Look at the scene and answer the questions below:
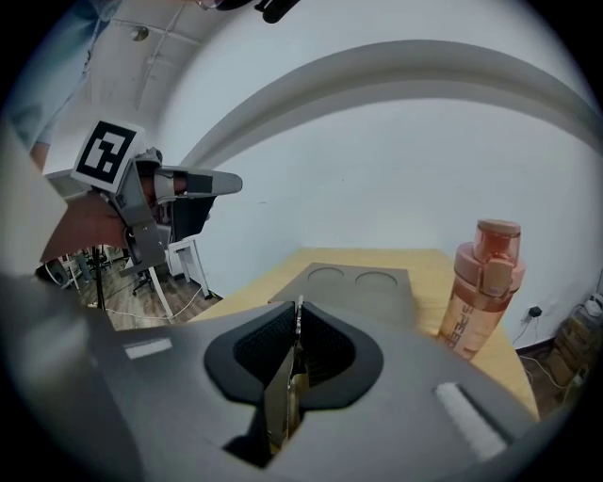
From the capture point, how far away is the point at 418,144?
0.361 m

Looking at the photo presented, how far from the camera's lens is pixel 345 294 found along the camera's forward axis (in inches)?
9.17

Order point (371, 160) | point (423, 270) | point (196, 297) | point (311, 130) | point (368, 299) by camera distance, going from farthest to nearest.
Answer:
point (196, 297)
point (311, 130)
point (371, 160)
point (423, 270)
point (368, 299)

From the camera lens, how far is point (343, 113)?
45.6 cm

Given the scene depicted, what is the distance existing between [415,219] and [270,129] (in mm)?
792

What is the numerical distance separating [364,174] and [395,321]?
50.1cm

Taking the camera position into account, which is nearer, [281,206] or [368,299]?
[368,299]

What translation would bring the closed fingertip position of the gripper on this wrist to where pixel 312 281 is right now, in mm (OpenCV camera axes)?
(30, 39, 184)

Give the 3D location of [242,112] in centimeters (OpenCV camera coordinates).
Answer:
(-31.1, -66.7, 57.4)

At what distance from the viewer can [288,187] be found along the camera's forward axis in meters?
0.670

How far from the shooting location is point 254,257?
0.936 metres

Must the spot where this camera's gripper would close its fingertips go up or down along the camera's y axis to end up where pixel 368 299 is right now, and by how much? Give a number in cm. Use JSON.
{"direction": "down", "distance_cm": 4.6}

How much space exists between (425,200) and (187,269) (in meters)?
3.028

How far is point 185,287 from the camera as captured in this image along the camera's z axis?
1930 millimetres

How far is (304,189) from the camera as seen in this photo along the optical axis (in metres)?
0.630

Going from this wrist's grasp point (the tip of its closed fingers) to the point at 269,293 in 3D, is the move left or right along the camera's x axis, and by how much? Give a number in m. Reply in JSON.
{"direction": "left", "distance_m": 0.078}

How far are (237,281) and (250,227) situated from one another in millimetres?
572

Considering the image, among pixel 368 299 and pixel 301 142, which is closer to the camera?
pixel 368 299

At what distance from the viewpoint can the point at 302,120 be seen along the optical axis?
0.545 meters

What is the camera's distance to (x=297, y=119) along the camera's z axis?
1.817 ft

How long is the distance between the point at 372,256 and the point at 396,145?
41.6 cm

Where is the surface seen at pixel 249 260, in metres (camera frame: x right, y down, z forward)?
(-0.374, 0.157, 0.978)

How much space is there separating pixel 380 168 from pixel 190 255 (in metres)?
2.280

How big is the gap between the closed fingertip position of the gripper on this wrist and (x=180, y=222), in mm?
188

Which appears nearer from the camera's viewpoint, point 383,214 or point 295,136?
point 383,214

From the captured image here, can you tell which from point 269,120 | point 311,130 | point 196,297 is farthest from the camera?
point 196,297

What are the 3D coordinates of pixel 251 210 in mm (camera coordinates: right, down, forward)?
(-311, -173, 843)
